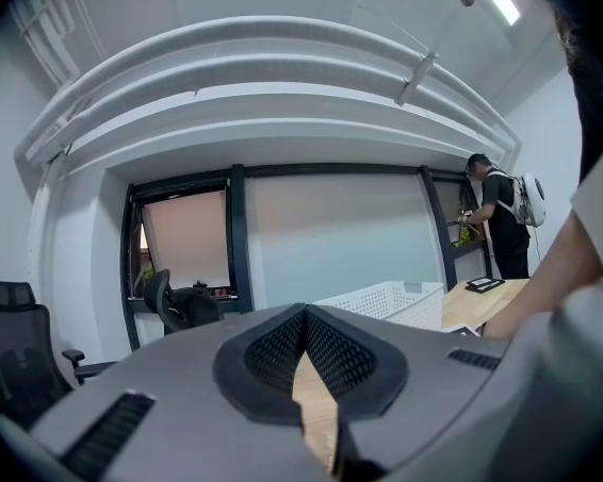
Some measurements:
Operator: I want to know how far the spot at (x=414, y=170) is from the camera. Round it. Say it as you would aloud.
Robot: One hundred twenty-three centimetres.
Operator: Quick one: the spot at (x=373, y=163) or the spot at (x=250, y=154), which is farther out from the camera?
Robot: The spot at (x=373, y=163).
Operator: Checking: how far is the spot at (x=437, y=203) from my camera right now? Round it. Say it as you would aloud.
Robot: One hundred seventeen centimetres.
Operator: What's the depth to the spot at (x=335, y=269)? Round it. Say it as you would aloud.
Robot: One hundred six centimetres.
